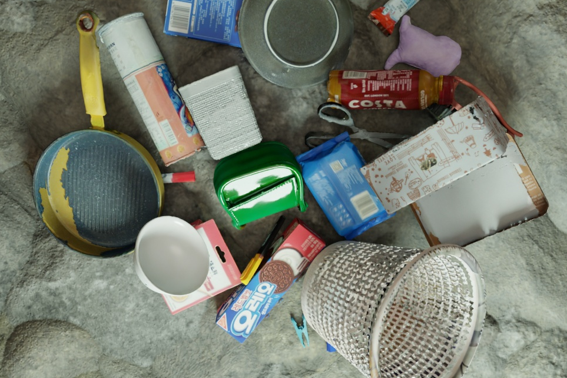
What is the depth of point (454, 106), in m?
0.782
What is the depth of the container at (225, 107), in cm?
79.0
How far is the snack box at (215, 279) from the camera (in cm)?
84.5
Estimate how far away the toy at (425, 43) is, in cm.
80.9
